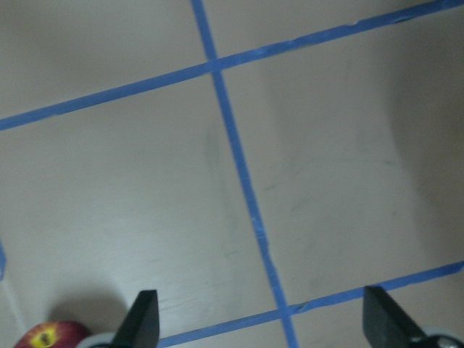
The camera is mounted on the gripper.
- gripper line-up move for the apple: 175 mm left and 99 mm down
